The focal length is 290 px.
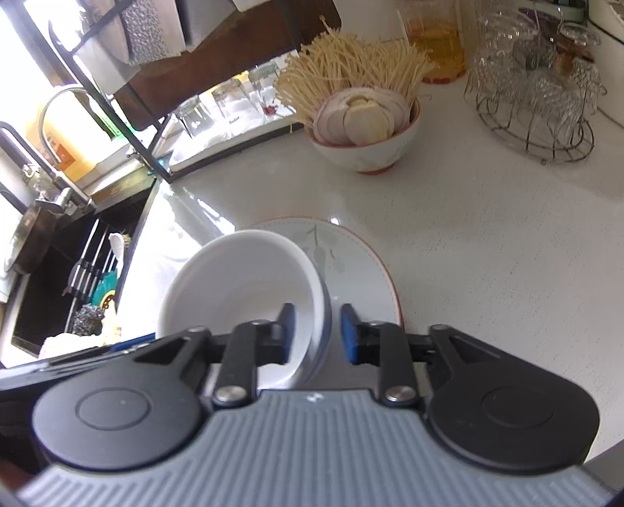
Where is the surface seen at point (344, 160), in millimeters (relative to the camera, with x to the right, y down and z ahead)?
(25, -74, 258)

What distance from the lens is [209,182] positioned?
0.398 meters

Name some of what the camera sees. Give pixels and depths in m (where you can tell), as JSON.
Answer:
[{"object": "orange-rimmed plate", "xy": [351, 250], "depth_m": 0.202}, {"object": "sink", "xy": [59, 273]}]

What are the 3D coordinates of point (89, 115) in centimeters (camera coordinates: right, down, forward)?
(-63.6, -35.3, 56.3)

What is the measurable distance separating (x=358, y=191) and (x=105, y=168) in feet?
2.345

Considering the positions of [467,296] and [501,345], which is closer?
[501,345]

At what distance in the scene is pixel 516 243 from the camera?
208mm

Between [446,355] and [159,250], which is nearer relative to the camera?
[446,355]

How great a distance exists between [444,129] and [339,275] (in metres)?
0.231

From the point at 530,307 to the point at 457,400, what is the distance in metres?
0.187

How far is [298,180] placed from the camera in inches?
13.15

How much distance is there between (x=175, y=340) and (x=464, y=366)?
0.084m

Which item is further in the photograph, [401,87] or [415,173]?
[415,173]

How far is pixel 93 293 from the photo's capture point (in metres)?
0.488

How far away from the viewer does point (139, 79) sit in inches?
13.68

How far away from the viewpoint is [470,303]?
0.650ft

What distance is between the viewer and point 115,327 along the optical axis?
0.301 m

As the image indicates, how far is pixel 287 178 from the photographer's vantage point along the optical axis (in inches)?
13.48
